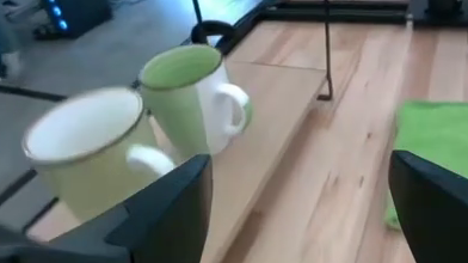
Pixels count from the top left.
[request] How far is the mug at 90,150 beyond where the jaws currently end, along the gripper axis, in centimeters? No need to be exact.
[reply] 17 cm more.
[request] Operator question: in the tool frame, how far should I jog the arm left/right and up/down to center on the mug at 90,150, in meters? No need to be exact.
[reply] It's 0.15 m left and 0.08 m down in the gripper's frame.
